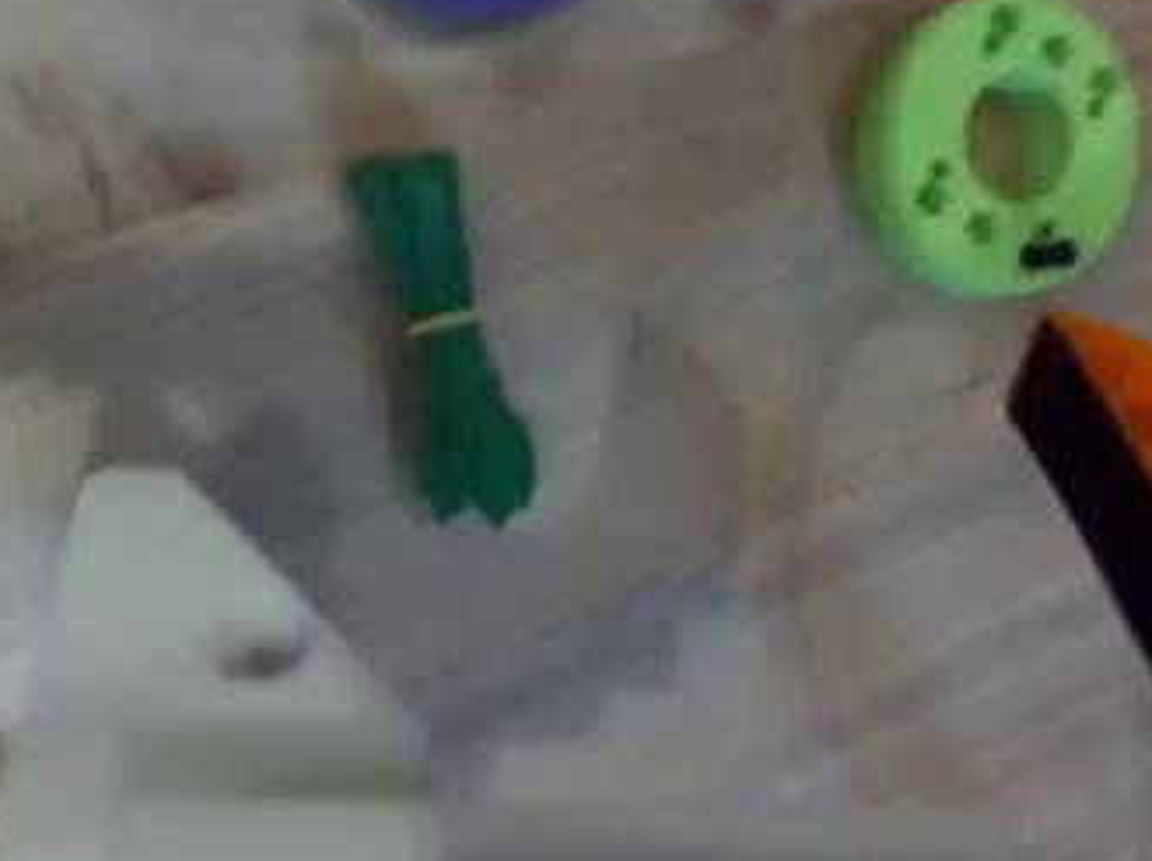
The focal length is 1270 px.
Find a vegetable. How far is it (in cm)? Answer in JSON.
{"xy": [439, 379], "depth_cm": 34.8}
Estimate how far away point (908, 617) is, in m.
0.387
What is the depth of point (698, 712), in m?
0.367
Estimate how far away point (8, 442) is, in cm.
32.7
